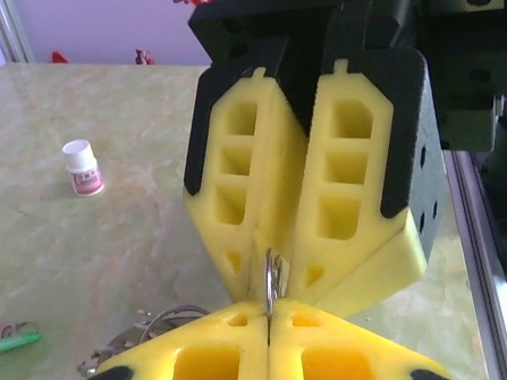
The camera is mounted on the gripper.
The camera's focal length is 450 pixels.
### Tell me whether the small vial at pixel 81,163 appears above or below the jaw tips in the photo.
above

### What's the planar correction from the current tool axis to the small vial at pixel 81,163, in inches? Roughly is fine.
7 in left, 6 in down

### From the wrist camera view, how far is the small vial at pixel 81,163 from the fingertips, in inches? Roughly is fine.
15 in

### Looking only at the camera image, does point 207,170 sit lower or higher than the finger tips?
higher

